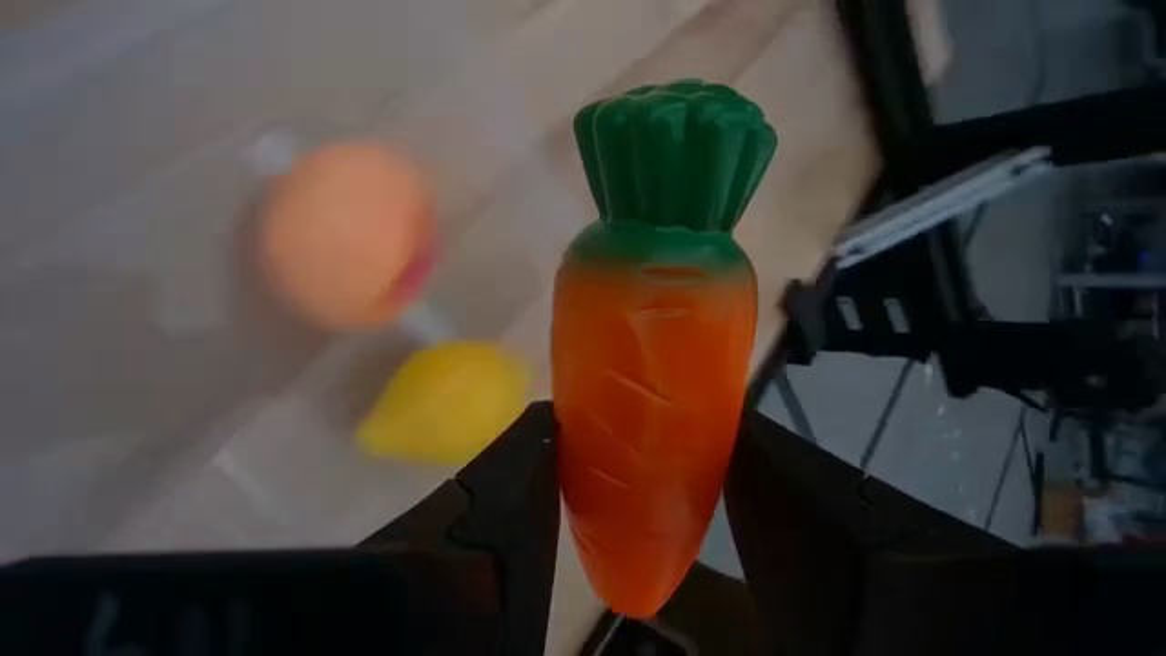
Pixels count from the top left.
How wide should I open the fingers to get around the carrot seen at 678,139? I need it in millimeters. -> 30 millimeters
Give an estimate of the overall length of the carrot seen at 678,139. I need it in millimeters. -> 87 millimeters
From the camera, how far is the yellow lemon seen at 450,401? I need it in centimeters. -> 19.4 centimeters
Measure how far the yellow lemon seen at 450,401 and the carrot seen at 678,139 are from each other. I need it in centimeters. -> 13.6 centimeters
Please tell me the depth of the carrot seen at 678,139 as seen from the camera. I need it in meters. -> 0.080 meters
